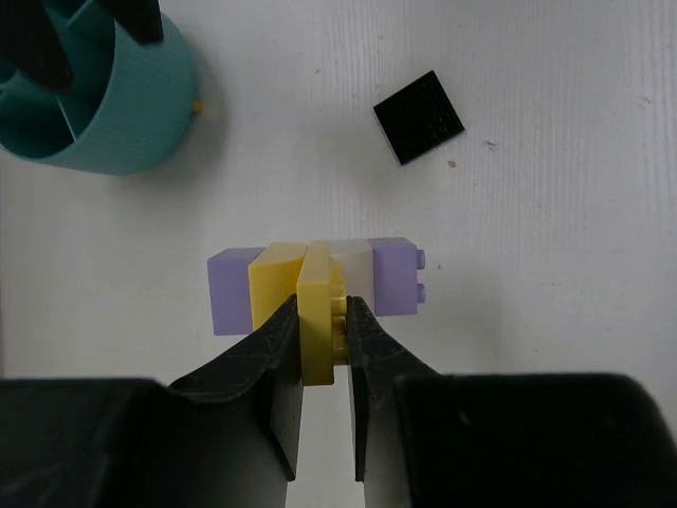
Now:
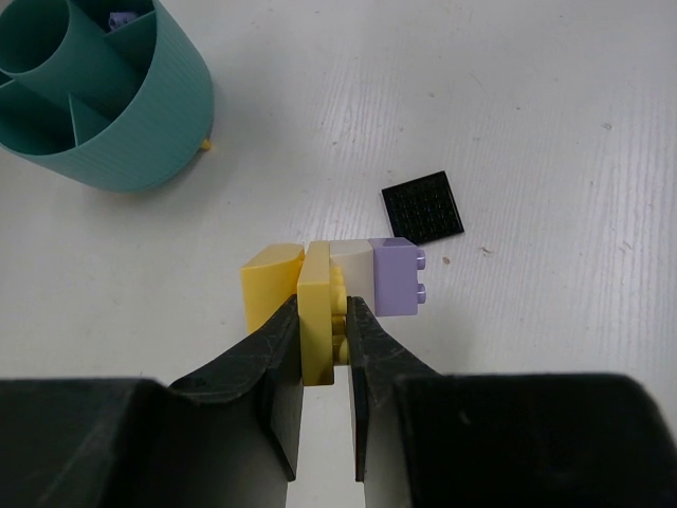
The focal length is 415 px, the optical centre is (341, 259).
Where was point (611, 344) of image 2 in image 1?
[640, 211]
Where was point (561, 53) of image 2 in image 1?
out of view
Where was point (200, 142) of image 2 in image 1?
[190, 106]
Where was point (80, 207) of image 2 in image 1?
[106, 197]
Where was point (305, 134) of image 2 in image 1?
[287, 70]
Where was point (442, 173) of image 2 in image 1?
[431, 73]
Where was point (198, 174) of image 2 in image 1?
[198, 138]
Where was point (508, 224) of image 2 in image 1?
[510, 111]
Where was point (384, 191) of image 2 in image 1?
[376, 108]
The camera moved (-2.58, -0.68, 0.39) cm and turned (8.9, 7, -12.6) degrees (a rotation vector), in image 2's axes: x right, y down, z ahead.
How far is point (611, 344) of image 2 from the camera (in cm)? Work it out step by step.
In image 1: (640, 211)
Lens distortion: small
With the camera's turn undone = (640, 211) rotated by (-8.9, -7, 12.6) degrees = (567, 333)
Parallax in x = 567 − 611 = -44 px
Pixels from centre = 567 − 341 = 226 px
Depth = (focal length × move right − pixels from centre × move ahead) ÷ parallax = (415 × (-2.58) − 226 × 0.39) ÷ (-44) = (-1070.7 − 88.14) ÷ (-44) = -1158.84 ÷ (-44) = 26.3 cm
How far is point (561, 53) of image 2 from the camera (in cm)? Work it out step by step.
In image 1: out of view, so can't triangulate
Depth by eye ≈ 29.9 cm
